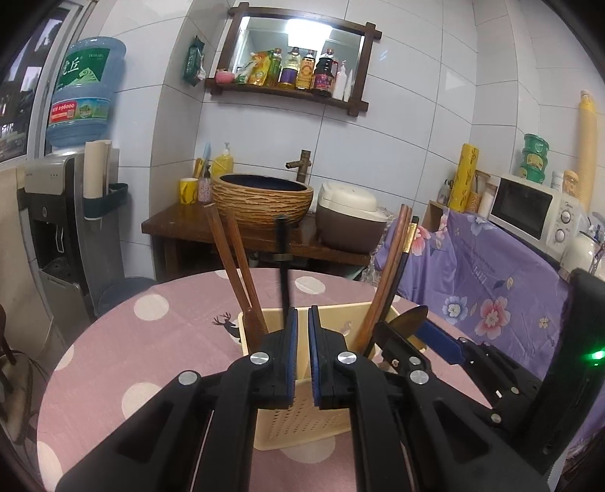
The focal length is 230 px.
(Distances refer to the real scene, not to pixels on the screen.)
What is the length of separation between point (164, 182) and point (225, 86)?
19.93 inches

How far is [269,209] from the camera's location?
69.9 cm

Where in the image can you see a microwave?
(529, 212)

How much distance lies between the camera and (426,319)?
0.161 metres

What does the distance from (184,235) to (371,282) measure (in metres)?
0.637

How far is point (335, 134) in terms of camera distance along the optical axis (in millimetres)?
992

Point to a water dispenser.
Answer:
(56, 212)

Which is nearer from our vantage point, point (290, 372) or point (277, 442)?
point (290, 372)

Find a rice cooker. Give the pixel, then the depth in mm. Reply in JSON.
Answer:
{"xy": [347, 216], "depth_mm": 655}

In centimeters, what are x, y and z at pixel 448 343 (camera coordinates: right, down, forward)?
(10.7, 6.5, 13.6)

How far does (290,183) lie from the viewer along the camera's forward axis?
0.950 meters

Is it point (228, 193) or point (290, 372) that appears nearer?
point (290, 372)

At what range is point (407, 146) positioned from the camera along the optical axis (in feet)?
3.363

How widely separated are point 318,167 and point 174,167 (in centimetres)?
65.3

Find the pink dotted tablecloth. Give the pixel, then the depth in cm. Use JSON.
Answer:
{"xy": [151, 341], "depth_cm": 27.4}

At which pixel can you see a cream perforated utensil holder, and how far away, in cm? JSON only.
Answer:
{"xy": [340, 322], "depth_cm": 20.3}

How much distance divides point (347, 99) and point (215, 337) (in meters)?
1.045

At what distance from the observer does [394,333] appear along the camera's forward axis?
0.138m

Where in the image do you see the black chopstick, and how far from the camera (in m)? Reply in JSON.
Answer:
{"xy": [281, 257], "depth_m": 0.152}

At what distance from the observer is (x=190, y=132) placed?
0.847 metres

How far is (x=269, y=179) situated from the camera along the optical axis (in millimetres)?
976

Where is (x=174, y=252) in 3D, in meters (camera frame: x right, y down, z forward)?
(-0.441, -0.007, 0.713)
